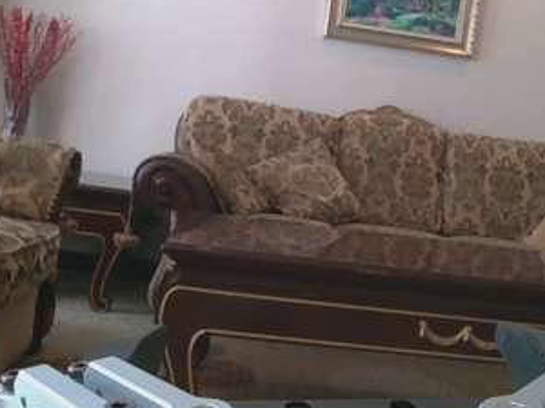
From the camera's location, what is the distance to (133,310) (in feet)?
9.517

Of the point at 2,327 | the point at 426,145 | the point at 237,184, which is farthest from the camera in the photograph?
the point at 426,145

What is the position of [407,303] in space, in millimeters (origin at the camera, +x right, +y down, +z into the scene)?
(310, 228, 1640)

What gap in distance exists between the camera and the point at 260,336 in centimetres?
162.8

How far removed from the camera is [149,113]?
3572mm

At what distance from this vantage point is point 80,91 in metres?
3.540

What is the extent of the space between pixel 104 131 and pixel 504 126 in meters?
2.049

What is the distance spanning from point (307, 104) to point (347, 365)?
1.531 metres

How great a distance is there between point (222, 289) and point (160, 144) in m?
2.063

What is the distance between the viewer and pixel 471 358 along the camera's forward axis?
166.7 centimetres

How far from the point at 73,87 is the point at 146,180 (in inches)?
43.69

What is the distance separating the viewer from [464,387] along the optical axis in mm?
2537

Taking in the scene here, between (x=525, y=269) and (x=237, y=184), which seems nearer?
(x=525, y=269)

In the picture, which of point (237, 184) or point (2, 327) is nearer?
point (2, 327)

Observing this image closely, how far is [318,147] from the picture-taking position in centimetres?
329.1

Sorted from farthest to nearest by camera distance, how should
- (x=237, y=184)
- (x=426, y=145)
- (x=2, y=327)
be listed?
(x=426, y=145), (x=237, y=184), (x=2, y=327)

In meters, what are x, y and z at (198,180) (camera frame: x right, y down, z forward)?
(-0.280, -0.091, 2.734)

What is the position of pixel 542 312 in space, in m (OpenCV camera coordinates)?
(0.629, 0.254, 1.655)

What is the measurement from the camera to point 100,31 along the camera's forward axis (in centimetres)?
352.2

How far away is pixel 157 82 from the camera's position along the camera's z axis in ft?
11.686

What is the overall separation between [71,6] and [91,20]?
11.9cm

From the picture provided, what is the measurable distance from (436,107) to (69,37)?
6.151 feet
